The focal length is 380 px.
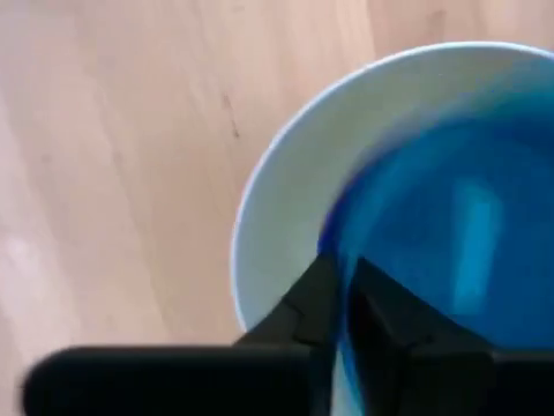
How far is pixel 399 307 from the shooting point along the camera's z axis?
0.229 feet

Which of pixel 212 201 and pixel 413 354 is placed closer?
pixel 413 354

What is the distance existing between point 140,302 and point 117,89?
0.361 feet

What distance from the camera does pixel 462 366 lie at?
4.1 cm

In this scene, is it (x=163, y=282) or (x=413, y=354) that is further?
(x=163, y=282)

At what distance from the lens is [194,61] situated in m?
0.18

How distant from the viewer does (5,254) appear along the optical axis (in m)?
0.21

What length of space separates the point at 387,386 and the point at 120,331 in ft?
0.61

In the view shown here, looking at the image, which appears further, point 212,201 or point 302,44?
point 212,201

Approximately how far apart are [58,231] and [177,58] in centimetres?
11.0

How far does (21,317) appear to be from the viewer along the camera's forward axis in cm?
22.1

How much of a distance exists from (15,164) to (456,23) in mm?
223

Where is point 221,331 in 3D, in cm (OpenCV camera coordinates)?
(-3.0, 6.7, 20.6)

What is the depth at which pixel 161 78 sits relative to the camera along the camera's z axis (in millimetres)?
180

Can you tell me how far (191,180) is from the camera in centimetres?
18.9

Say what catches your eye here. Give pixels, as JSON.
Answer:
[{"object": "white bowl", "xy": [274, 220]}, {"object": "blue bowl", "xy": [495, 230]}]

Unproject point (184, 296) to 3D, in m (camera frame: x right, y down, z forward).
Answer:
(-0.049, 0.047, 0.204)

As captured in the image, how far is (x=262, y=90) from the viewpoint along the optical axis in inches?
6.87
